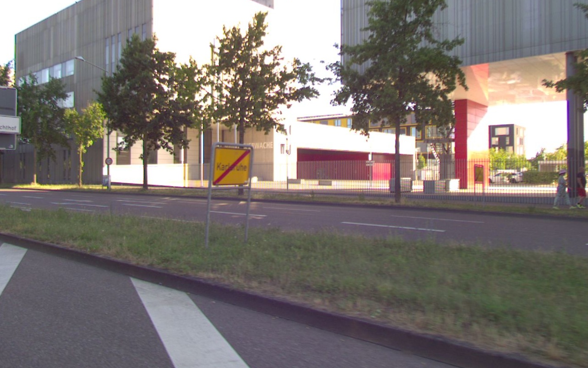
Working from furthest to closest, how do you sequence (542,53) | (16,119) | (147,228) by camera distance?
(542,53)
(16,119)
(147,228)

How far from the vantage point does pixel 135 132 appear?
118ft

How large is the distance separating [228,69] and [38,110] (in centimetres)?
2788

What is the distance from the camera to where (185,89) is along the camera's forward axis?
28.4 meters

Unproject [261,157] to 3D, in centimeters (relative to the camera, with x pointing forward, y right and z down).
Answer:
(5956, -434, -341)

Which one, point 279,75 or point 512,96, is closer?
point 279,75

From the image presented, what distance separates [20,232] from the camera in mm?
9435

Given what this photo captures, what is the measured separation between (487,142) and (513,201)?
59.8ft

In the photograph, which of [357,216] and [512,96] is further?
[512,96]

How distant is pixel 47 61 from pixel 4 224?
57088mm

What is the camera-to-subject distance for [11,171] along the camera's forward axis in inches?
2636

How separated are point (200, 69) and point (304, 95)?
266 inches

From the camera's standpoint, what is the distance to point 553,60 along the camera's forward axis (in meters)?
24.1

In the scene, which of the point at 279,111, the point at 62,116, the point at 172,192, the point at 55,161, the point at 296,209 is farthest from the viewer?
the point at 55,161

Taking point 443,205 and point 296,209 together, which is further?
point 443,205

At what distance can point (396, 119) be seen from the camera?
21.6 m

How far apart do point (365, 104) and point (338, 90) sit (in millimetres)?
1812

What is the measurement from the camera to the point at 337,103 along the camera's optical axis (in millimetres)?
22870

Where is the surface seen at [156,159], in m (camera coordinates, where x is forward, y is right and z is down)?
(55.33, -16.87, -2.98)

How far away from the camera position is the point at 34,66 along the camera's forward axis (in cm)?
6147

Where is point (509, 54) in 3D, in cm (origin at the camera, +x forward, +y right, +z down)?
(2387, 1110, -648)

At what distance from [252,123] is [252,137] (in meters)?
33.3

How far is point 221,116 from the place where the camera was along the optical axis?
25.9 metres
